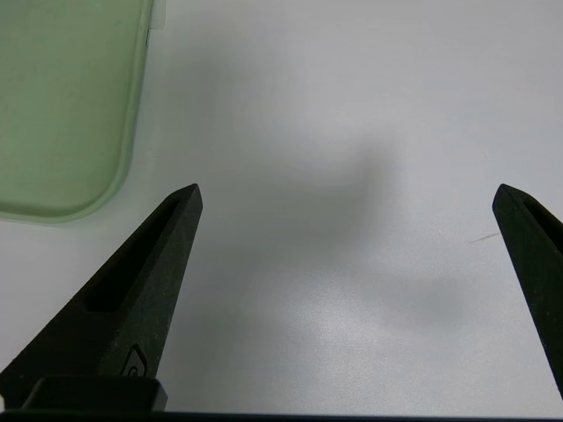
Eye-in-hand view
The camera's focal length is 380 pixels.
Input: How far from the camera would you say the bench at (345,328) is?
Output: approximately 20.4 centimeters
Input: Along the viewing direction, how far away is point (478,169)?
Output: approximately 20.8 centimeters
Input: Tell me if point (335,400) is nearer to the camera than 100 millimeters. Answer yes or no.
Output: no
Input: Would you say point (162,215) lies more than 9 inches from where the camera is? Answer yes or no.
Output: no
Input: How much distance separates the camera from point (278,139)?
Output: approximately 21.0 centimeters
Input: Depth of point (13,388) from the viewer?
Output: approximately 6.0 centimeters
